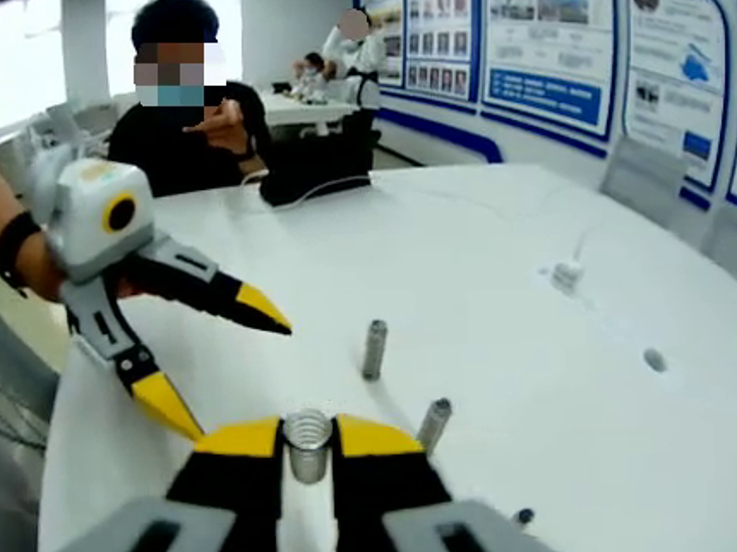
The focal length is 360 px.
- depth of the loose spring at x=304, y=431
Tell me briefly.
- The camera is separated from the loose spring at x=304, y=431 by 11.2 centimeters.
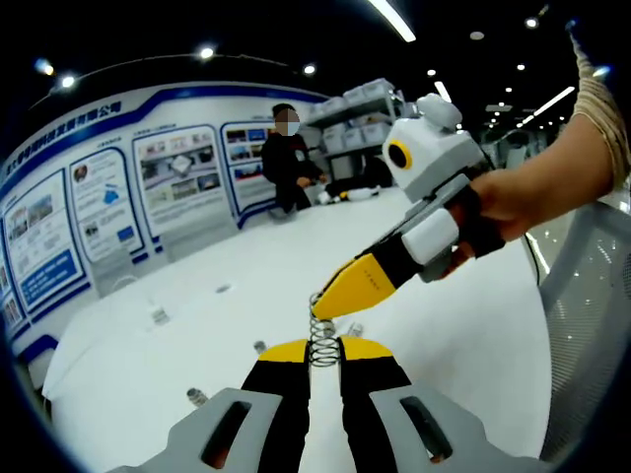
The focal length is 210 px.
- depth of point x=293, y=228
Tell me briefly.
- The camera is separated from point x=293, y=228 by 92.7 centimeters.
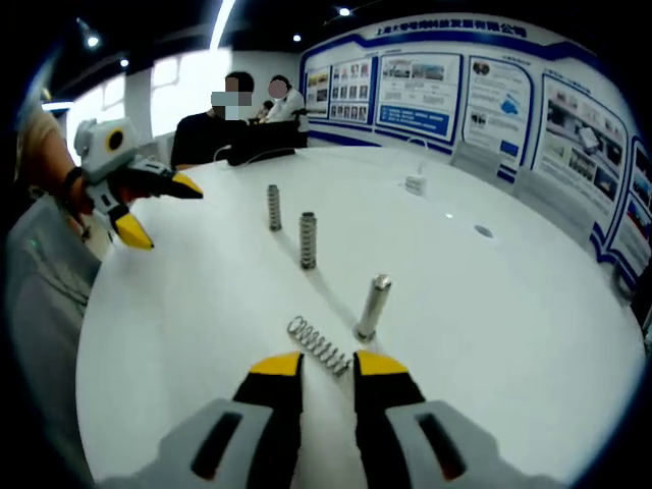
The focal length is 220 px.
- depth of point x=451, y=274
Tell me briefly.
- The camera is separated from point x=451, y=274 by 21.4 centimeters.
